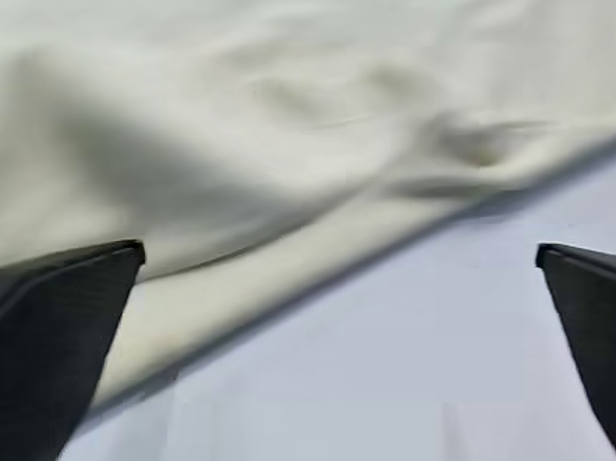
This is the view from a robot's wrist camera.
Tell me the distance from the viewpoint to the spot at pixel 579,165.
19.3 cm

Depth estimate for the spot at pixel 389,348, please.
14.3 cm

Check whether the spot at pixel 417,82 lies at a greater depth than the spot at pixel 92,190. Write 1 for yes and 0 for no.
1

